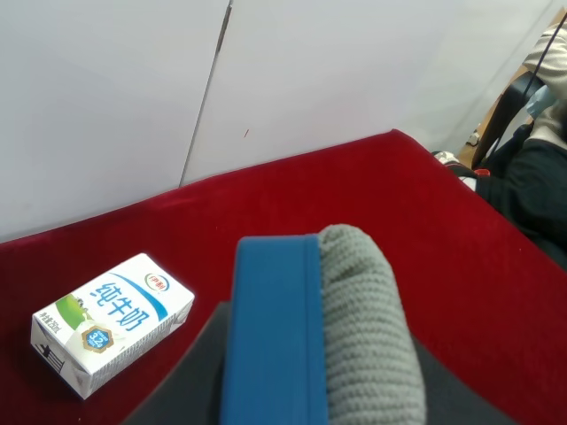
Is the white printed milk carton's width under 3 centimeters?
no
From the camera's point of view, is the white printed milk carton or the red cloth farther away? Use a full sentence.
In terms of distance to the camera, between the red cloth and the white printed milk carton the larger belongs to the red cloth.
